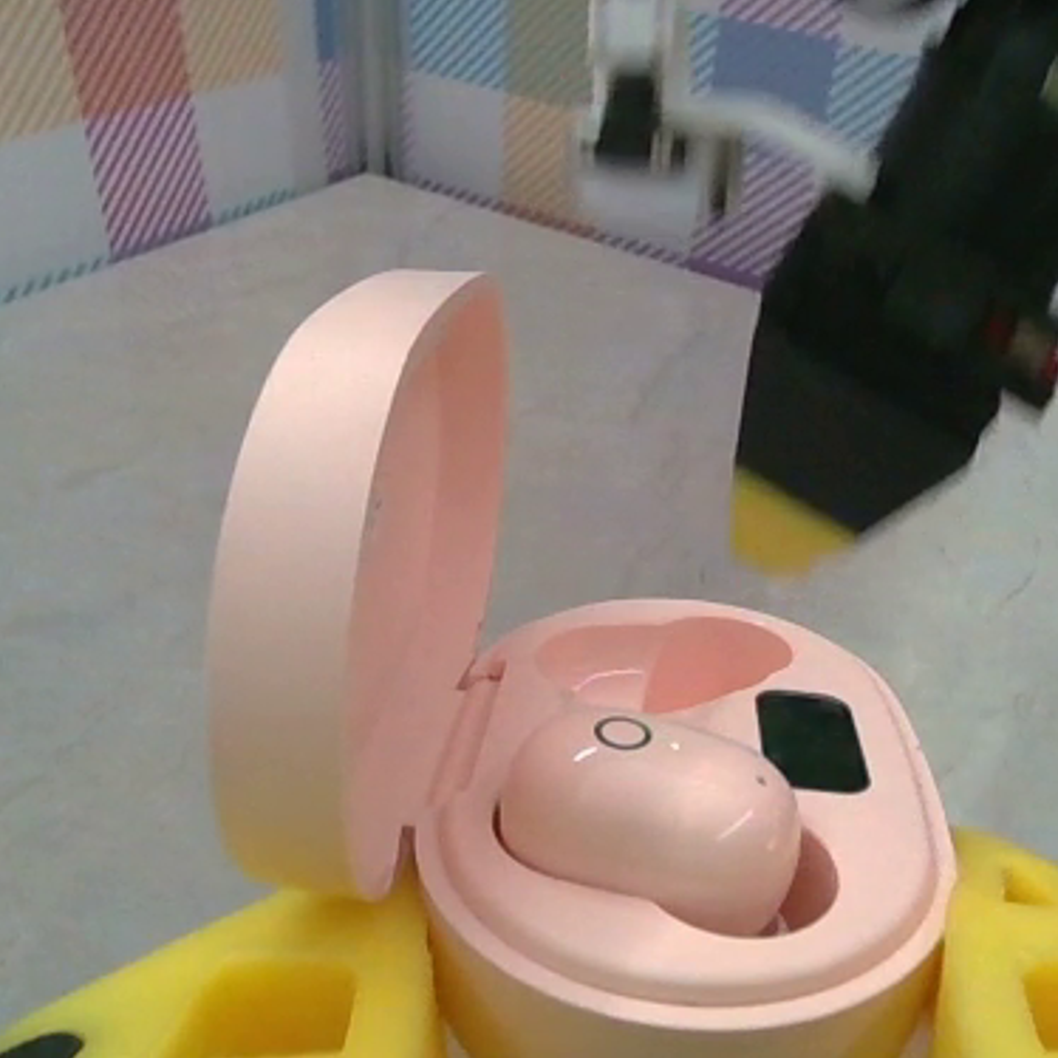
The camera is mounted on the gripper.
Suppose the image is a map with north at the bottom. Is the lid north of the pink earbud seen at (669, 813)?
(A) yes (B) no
(B)
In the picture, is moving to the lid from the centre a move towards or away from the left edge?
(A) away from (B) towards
(B)
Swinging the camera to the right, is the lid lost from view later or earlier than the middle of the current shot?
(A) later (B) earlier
(B)
